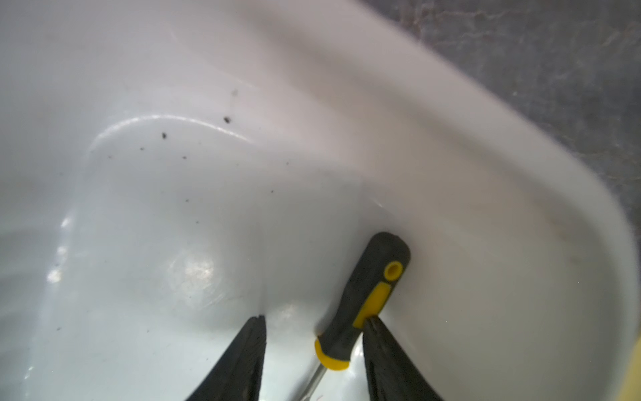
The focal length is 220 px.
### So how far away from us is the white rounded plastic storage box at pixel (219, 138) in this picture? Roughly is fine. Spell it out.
eight centimetres

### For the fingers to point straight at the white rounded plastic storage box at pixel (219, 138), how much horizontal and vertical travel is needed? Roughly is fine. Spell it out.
left by three centimetres, up by seven centimetres

